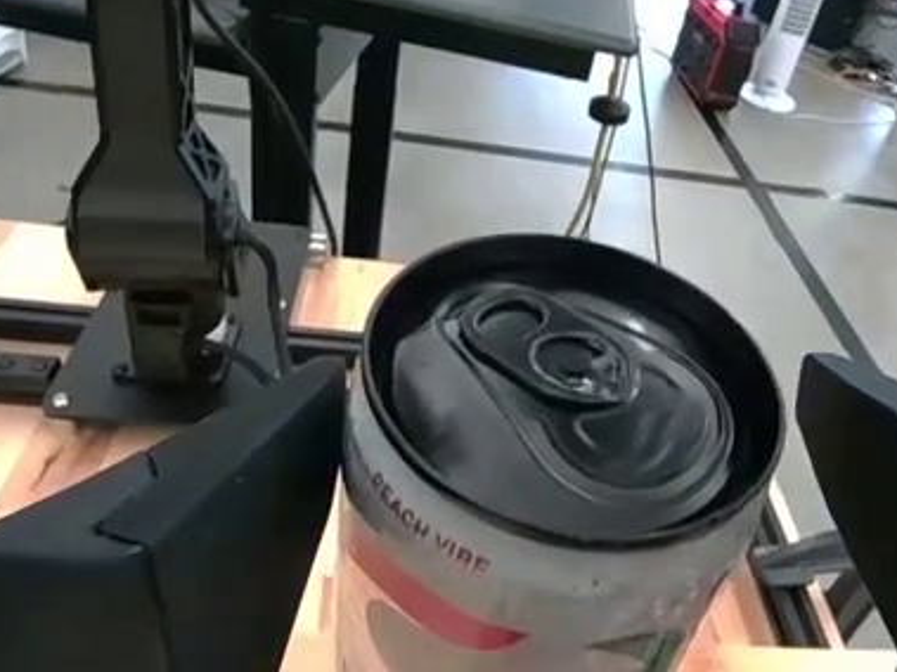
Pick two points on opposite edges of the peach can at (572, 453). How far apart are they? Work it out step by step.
True size: about 5.4 cm
Edge pixels: (344, 453), (779, 453)
Size in pixels = 779 - 344 = 435 px
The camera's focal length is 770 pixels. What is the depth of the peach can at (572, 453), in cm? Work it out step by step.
Depth = focal length * true size / size in pixels = 770 * 5.4 / 435 = 9.6 cm
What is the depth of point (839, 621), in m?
0.453
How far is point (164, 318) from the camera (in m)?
0.440
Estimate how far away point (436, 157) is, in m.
2.570
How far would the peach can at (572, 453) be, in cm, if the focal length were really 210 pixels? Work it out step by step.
Depth = focal length * true size / size in pixels = 210 * 5.4 / 435 = 2.6 cm
